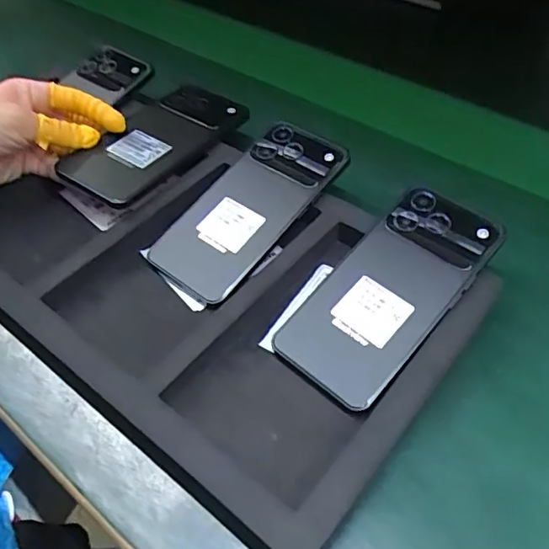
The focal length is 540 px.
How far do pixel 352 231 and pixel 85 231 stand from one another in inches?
8.21

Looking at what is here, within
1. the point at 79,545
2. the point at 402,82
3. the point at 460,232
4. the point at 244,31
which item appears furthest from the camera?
the point at 244,31

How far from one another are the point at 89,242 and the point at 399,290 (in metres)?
0.24

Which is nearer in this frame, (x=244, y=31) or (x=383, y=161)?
(x=383, y=161)

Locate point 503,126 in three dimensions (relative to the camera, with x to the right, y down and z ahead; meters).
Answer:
(0.204, -0.131, 0.476)

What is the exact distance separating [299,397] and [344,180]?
210 millimetres

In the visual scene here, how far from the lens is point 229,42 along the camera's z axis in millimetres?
696

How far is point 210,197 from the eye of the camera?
1.365 ft

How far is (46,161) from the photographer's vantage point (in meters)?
0.42

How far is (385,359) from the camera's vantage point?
32.0 centimetres

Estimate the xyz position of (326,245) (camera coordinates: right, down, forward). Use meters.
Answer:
(0.038, -0.021, 0.391)

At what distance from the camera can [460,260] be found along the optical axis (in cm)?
34.4

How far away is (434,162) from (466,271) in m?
0.16

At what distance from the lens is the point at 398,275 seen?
343mm

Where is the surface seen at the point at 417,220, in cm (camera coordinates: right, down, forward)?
(9.7, -3.7, 36.3)

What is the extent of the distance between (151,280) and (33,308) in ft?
0.27

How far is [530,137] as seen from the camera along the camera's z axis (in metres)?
0.47

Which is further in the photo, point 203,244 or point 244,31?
point 244,31

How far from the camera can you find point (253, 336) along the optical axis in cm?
35.2

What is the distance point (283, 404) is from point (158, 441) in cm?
7.8

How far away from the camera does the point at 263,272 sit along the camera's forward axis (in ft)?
1.26

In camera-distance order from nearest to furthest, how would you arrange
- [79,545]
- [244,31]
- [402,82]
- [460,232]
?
1. [460,232]
2. [79,545]
3. [402,82]
4. [244,31]
